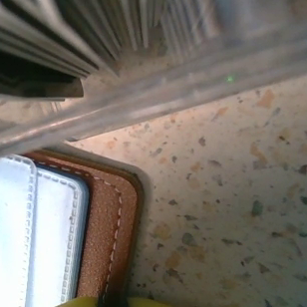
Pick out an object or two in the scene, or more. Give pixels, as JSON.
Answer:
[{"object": "clear tray box", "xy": [185, 66]}]

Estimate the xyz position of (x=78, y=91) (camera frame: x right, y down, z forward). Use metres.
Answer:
(-0.015, -0.012, 0.077)

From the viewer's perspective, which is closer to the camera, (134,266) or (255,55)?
(255,55)

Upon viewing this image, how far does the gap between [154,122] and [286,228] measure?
33 millimetres

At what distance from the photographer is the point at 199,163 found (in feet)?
0.260

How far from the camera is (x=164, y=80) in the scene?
0.075m

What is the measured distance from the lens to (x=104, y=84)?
0.258 feet

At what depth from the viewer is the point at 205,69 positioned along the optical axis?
7.2 centimetres

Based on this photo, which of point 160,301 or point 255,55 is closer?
point 255,55

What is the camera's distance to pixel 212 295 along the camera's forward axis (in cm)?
8.5

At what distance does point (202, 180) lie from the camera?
0.262ft

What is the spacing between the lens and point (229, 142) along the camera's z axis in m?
0.077

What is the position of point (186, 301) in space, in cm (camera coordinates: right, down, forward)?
(0.7, 3.3, 8.8)

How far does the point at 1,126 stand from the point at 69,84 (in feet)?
0.089

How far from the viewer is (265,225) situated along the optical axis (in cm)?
7.8

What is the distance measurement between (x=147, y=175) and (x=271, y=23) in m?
0.037
